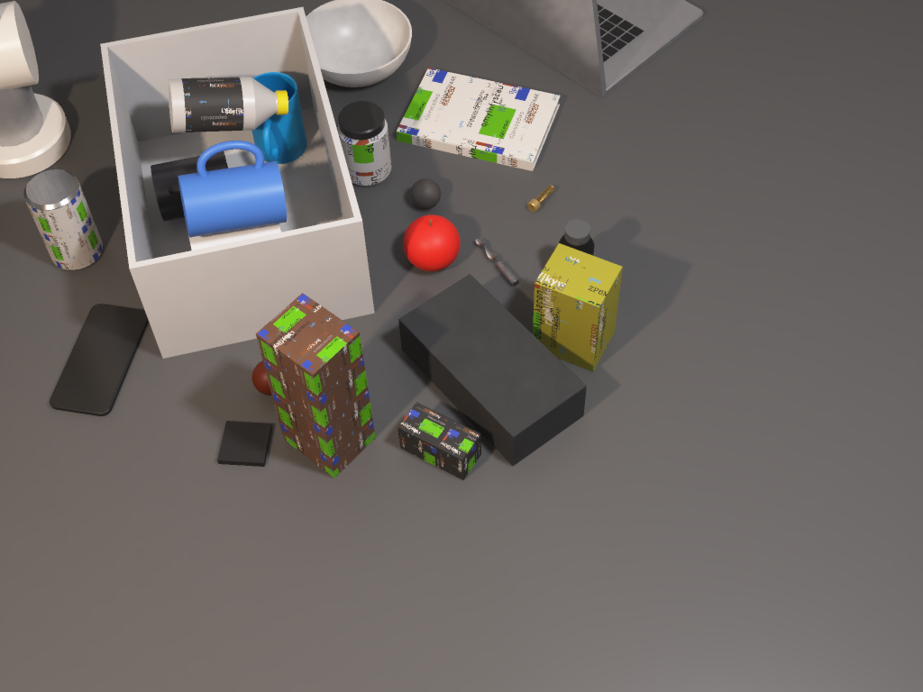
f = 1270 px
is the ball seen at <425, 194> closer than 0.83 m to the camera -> No.
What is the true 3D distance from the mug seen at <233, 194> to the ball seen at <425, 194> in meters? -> 0.27 m.
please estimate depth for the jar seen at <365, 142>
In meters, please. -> 1.61 m.
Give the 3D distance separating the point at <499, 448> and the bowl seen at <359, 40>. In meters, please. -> 0.72 m.
